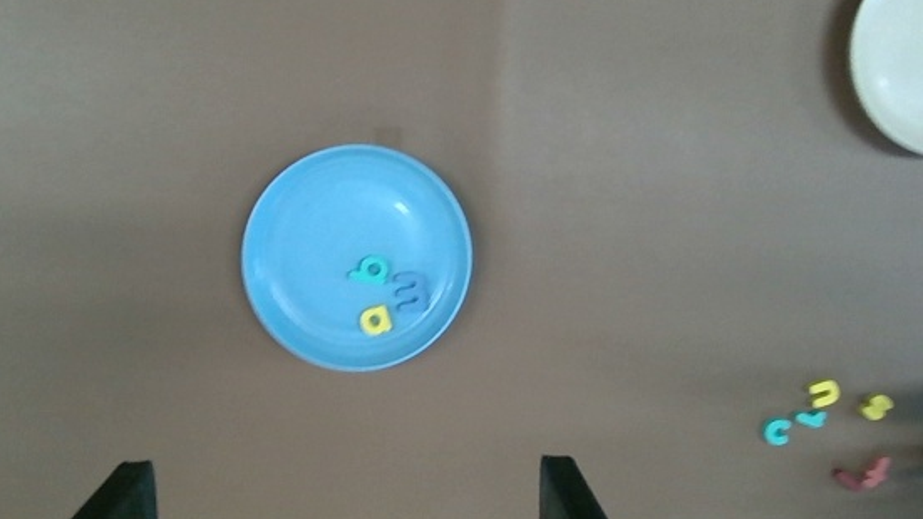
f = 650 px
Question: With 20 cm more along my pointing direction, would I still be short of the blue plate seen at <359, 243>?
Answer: Yes

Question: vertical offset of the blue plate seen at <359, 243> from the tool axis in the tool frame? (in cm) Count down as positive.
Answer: -0.9

